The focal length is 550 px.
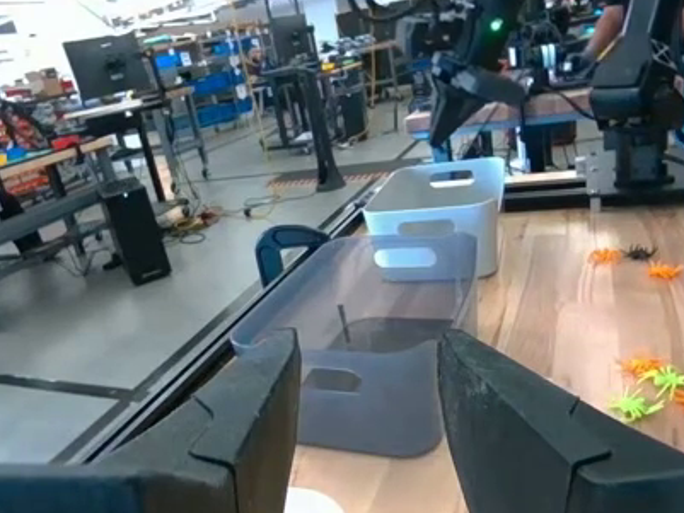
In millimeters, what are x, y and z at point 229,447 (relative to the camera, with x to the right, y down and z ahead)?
(-13, 21, 61)

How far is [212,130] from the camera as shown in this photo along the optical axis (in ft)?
18.59

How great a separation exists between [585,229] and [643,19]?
232 mm

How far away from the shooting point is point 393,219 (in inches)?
22.14

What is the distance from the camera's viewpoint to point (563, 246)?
0.61 meters

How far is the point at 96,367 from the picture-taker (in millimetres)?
2445

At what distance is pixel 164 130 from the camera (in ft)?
14.49

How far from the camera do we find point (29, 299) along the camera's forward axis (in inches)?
137.14

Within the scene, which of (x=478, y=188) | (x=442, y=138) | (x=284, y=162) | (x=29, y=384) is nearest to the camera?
(x=442, y=138)

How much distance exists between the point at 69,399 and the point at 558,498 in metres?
2.51

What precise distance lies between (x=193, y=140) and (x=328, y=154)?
165.9 cm

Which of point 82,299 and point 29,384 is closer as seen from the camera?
point 29,384

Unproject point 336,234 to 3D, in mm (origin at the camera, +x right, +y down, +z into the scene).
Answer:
(-8, -30, 743)

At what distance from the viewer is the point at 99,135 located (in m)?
3.52

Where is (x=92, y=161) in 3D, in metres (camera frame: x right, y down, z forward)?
(-1.581, -0.606, 3.449)

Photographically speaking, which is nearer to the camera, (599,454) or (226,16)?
(599,454)

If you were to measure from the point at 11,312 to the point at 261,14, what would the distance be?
3.34 metres

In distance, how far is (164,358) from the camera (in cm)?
241.4

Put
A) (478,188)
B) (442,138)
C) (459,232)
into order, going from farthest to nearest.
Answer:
1. (478,188)
2. (442,138)
3. (459,232)

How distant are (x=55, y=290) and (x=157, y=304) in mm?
1002

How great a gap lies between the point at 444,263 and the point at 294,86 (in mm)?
4909

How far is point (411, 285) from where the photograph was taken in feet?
1.91

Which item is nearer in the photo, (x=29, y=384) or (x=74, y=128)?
(x=29, y=384)
